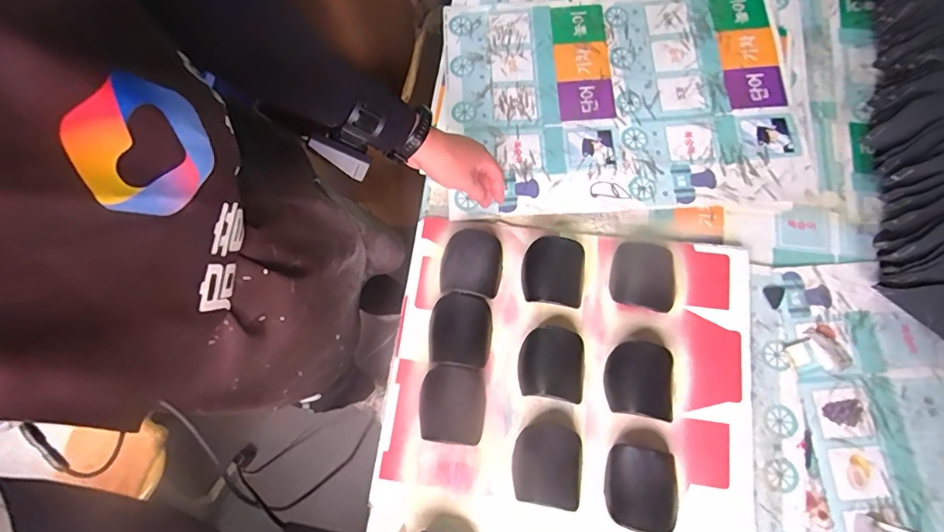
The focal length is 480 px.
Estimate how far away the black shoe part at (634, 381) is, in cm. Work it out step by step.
Endpoints: (638, 340), (638, 414)
Actual span ≈ 9.4 cm
Span in pixels = 414 - 340 = 74 px
Distance = focal length * actual span / span in pixels = 480 * 9.4 / 74 = 61.0 cm
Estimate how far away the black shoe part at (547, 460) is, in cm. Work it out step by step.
Endpoints: (547, 421), (547, 506)
Actual span ≈ 10.4 cm
Span in pixels = 506 - 421 = 85 px
Distance = focal length * actual span / span in pixels = 480 * 10.4 / 85 = 58.7 cm
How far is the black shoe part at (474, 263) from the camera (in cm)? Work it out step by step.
Endpoints: (471, 228), (471, 293)
Actual span ≈ 9.1 cm
Span in pixels = 293 - 228 = 65 px
Distance = focal length * actual span / span in pixels = 480 * 9.1 / 65 = 67.2 cm
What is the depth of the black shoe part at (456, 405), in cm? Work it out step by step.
Endpoints: (452, 365), (452, 444)
Actual span ≈ 10.1 cm
Span in pixels = 444 - 365 = 79 px
Distance = focal length * actual span / span in pixels = 480 * 10.1 / 79 = 61.4 cm
